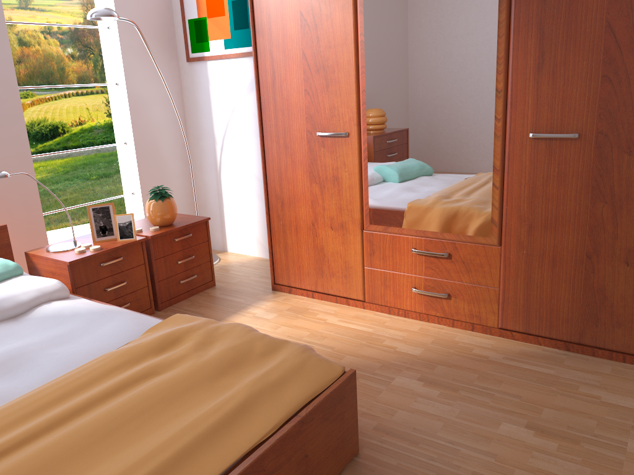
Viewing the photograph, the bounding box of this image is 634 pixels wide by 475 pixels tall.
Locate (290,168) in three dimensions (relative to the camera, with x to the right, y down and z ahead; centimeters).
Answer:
(-14, -36, 290)

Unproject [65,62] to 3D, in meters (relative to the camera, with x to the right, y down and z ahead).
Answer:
(-2.24, -1.56, 4.89)

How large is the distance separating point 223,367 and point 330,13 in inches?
67.5

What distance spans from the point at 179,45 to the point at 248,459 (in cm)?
315

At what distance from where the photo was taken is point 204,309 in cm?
298

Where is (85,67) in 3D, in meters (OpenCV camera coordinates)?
(-2.10, -1.55, 4.99)

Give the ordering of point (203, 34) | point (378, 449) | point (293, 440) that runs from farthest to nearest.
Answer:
point (203, 34) > point (378, 449) > point (293, 440)

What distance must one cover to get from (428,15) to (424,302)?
1.30m

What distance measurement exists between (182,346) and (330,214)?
1.24 metres

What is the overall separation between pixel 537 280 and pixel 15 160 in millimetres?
2690

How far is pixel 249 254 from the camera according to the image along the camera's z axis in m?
3.88

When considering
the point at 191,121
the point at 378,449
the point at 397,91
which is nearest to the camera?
the point at 378,449

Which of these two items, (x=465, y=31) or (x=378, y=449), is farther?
(x=465, y=31)

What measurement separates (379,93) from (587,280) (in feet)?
3.92

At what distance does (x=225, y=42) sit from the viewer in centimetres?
350

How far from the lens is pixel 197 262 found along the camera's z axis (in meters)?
3.19

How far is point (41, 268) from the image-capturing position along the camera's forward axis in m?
2.65

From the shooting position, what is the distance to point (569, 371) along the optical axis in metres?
2.17

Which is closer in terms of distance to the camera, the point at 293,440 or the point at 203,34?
the point at 293,440

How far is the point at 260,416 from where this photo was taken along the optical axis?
1448mm

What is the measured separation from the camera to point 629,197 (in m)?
2.05

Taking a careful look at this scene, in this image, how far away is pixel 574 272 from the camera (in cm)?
223

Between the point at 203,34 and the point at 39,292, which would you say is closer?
the point at 39,292
